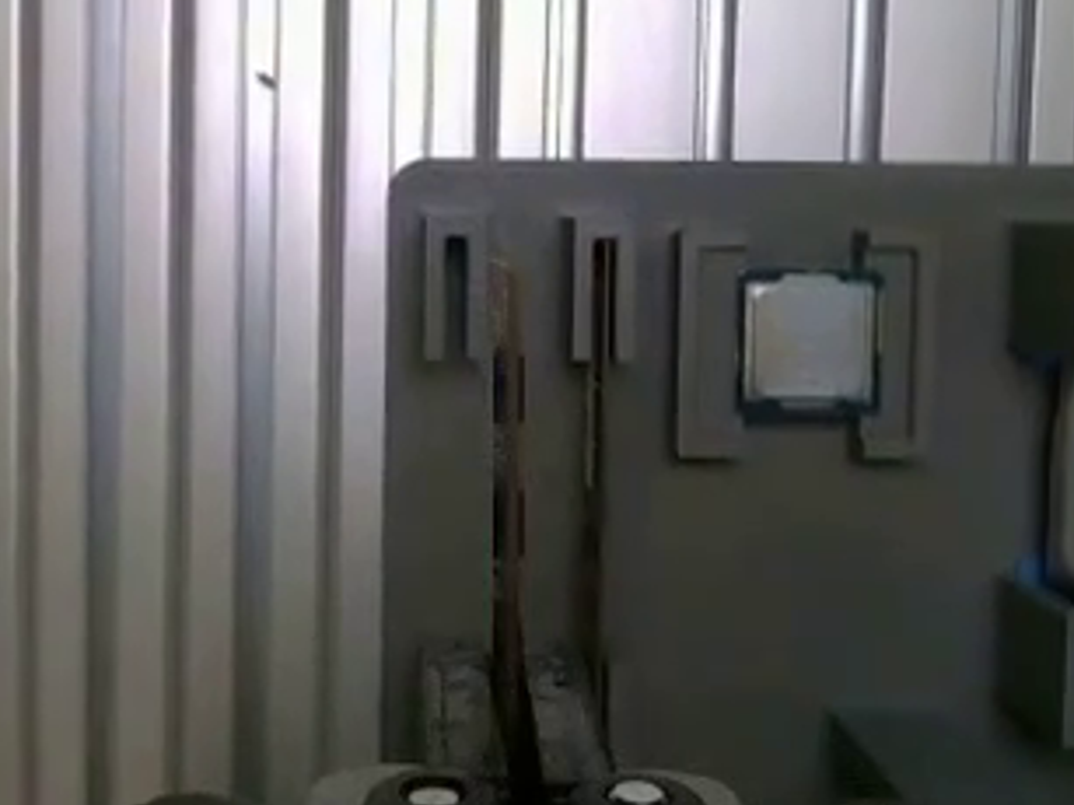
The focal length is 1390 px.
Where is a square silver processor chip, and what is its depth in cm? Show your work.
Location: (806, 320)
Endpoints: (809, 274), (809, 411)
Span in pixels = 411 - 274 = 137 px
True span: about 3.4 cm
Distance from the camera = focal length * true span / span in pixels = 1390 * 3.4 / 137 = 34.5 cm
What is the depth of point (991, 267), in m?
0.352
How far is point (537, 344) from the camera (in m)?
0.351
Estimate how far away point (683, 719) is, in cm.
36.1
